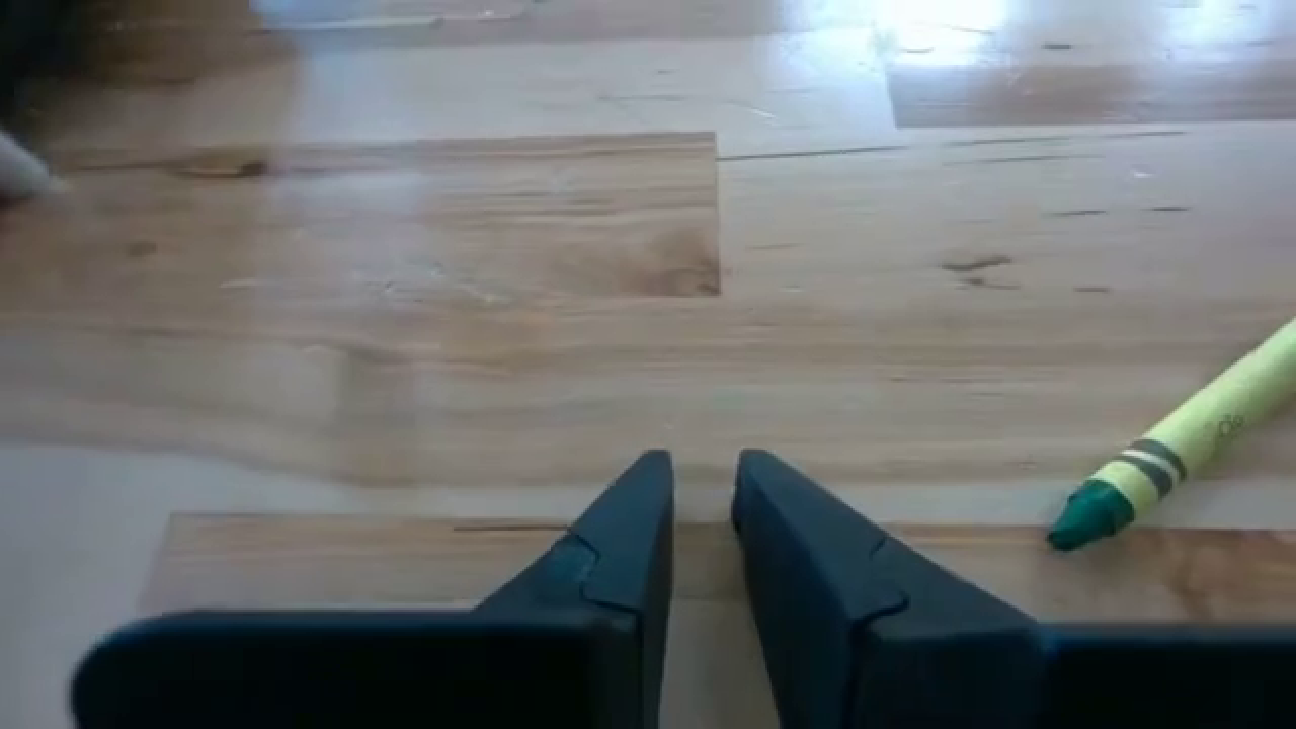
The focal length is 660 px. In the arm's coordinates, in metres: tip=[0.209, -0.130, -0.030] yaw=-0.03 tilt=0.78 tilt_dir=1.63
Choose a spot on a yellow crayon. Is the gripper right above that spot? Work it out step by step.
Yellow crayon: pixel (1252, 385)
Spot straight below the gripper: (713, 484)
Gap right in the image ≈ 0.086 m
Gap up in the image ≈ 0.012 m
Image right, in the arm's axes = (cos(yaw), sin(yaw)) = (cos(-0.03), sin(-0.03)) = (1.000, -0.030)
Image up, in the arm's axes = (-sin(yaw), cos(yaw)) = (0.030, 1.000)
Move = gap right × image right + gap up × image up = 0.086 × (1.000, -0.030) + 0.012 × (0.030, 1.000) = (0.086, 0.009) m
Target = tip + move = (0.209, -0.130) + (0.086, 0.009) = (0.295, -0.121) m
Length of the move = √(0.086² + 0.009²) = 0.086 m
Lined up (within 0.02 m)? 0.086 ≥ 0.02, so no
